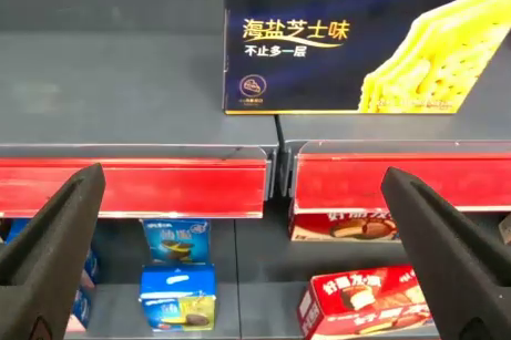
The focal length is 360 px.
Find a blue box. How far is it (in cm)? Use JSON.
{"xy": [179, 287], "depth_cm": 47.5}
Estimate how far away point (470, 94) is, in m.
0.261
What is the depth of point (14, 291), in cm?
7.4
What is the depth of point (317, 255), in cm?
63.6
